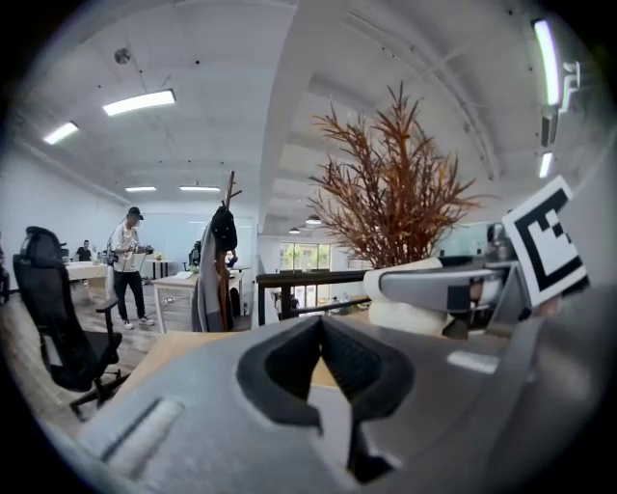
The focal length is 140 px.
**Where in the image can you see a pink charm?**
I can't find the pink charm in this picture.

